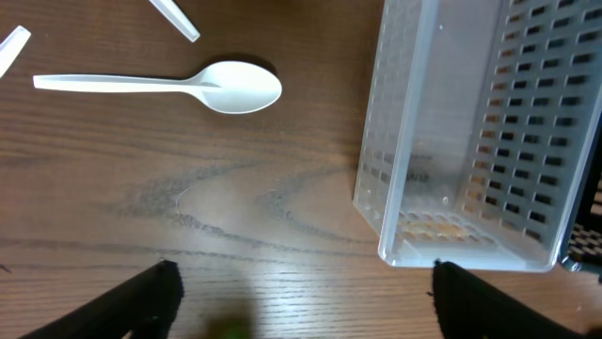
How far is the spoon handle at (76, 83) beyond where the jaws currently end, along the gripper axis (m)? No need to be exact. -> 0.14 metres.
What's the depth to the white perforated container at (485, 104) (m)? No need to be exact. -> 0.26 metres.
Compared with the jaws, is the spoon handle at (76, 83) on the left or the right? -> Left.
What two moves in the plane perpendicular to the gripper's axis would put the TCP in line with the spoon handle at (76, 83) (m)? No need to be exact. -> 0.16 metres left, 0.03 metres up.
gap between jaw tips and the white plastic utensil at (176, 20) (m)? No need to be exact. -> 0.20 metres.
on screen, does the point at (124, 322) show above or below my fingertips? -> Below.
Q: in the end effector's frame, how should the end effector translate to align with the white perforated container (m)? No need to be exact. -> 0.16 metres right, 0.01 metres up.
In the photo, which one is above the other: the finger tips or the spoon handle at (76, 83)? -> The spoon handle at (76, 83).
